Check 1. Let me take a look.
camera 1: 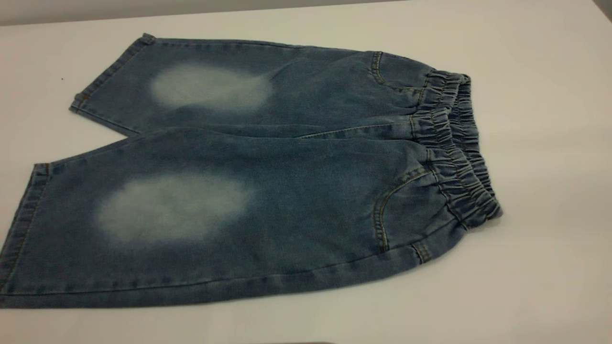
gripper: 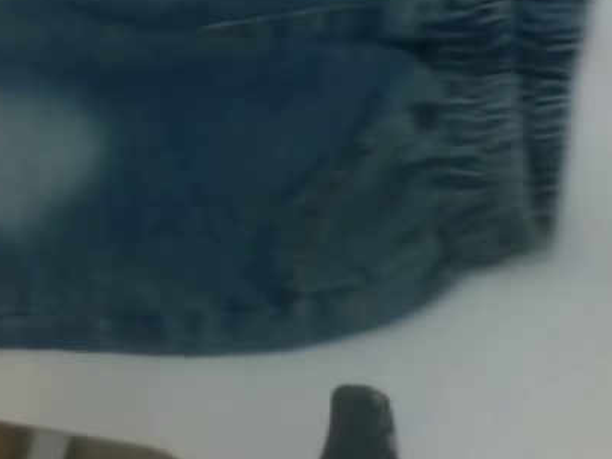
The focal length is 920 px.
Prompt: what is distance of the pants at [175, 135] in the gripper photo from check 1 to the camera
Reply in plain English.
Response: From where the picture was taken, the pants at [175, 135] in the gripper photo from check 1 is about 52.9 centimetres away.

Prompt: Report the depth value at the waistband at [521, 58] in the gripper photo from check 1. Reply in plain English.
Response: The range from the camera to the waistband at [521, 58] in the gripper photo from check 1 is 47.3 centimetres.

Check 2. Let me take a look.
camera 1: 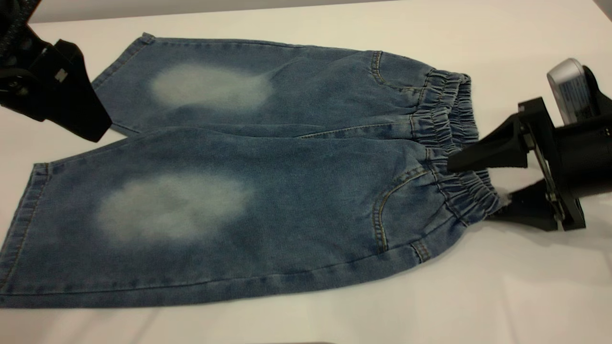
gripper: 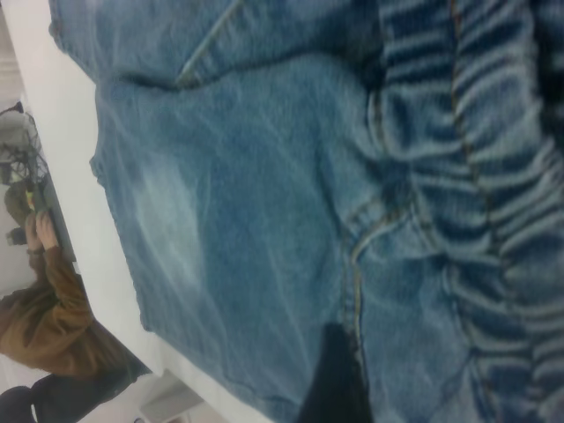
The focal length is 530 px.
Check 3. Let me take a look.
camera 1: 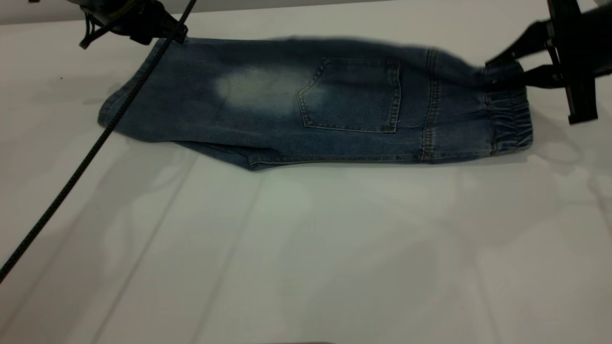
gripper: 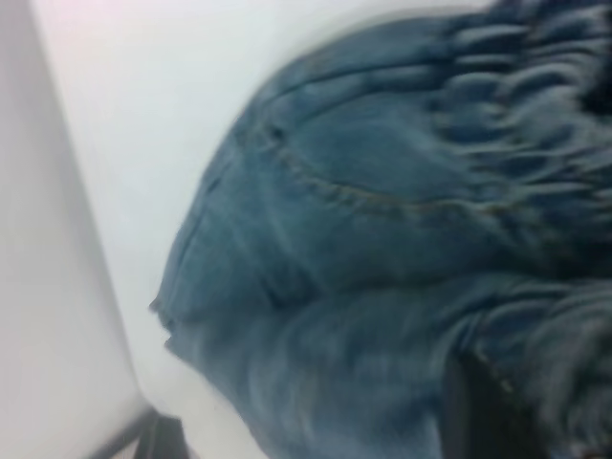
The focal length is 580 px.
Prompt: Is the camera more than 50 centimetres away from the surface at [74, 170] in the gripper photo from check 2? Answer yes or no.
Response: yes

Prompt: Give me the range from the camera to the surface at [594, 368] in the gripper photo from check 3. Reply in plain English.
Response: Measured from the camera, the surface at [594, 368] in the gripper photo from check 3 is 11.1 centimetres away.

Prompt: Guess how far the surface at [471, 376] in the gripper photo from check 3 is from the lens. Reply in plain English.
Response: From where the picture was taken, the surface at [471, 376] in the gripper photo from check 3 is about 10.9 centimetres away.

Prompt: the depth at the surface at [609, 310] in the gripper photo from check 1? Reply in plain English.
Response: The surface at [609, 310] in the gripper photo from check 1 appears at a camera distance of 42.1 centimetres.

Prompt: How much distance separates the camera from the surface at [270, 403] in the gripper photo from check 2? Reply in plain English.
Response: The surface at [270, 403] in the gripper photo from check 2 has a depth from the camera of 32.4 centimetres.

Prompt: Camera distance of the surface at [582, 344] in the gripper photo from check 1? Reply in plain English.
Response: Measured from the camera, the surface at [582, 344] in the gripper photo from check 1 is 41.9 centimetres away.

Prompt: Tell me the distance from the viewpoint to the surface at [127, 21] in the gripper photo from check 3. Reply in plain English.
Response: The surface at [127, 21] in the gripper photo from check 3 lies at roughly 34.0 centimetres from the camera.

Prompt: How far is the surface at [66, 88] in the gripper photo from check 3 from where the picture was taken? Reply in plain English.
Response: Seen from the camera, the surface at [66, 88] in the gripper photo from check 3 lies at a depth of 46.1 centimetres.

